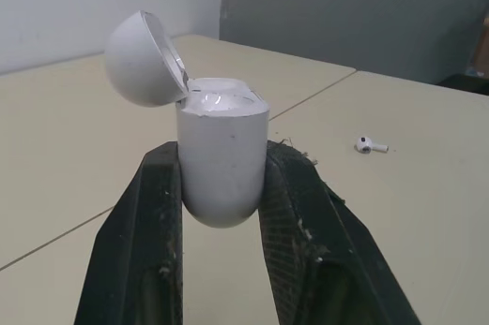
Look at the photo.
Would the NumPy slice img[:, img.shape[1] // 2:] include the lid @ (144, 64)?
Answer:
no
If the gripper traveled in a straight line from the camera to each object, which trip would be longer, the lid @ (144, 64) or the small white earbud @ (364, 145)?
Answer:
the small white earbud
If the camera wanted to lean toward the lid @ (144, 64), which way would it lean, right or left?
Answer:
left
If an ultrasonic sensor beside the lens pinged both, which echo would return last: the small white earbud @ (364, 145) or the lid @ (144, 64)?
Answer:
the small white earbud
